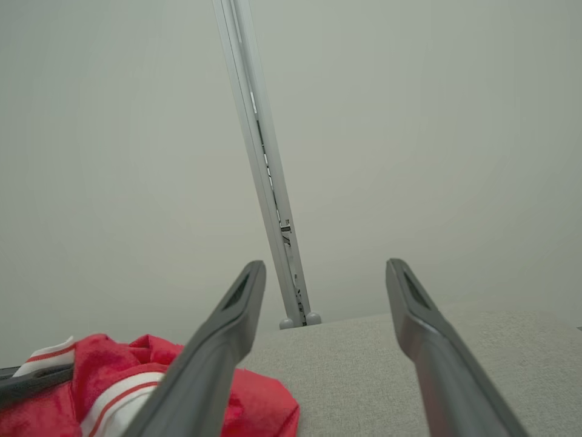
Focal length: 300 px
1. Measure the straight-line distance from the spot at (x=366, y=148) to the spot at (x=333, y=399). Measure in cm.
55 cm.
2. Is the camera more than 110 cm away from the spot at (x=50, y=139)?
No.
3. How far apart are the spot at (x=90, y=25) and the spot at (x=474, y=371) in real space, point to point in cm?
91 cm.
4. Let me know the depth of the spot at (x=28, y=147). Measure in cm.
75 cm.
